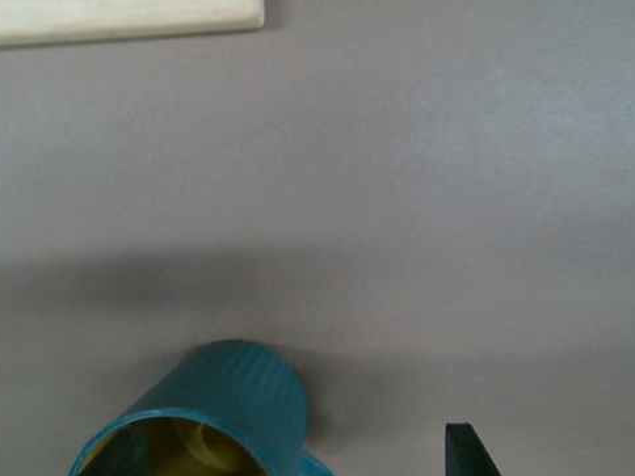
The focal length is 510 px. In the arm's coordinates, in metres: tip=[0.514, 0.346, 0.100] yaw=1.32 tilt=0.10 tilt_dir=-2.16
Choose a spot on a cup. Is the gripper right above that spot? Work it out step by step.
Cup: pixel (235, 405)
Where the gripper would land: (324, 349)
Offset right in the image ≈ -0.027 m
Offset up in the image ≈ -0.001 m
Image right, in the arm's axes = (cos(yaw), sin(yaw)) = (cos(1.32), sin(1.32)) = (0.248, 0.969)
Image up, in the arm's axes = (-sin(yaw), cos(yaw)) = (-0.969, 0.248)
Move = offset right * image right + offset up * image up = -0.027 * (0.248, 0.969) + (-0.001) * (-0.969, 0.248) = (-0.006, -0.026) m
Target = tip + move = (0.514, 0.346) + (-0.006, -0.026) = (0.508, 0.320) m
Distance to move = sqrt((-0.006)^2 + (-0.026)^2) = 0.027 m
Lined up (within 0.02 m)? 0.027 >= 0.02, so no
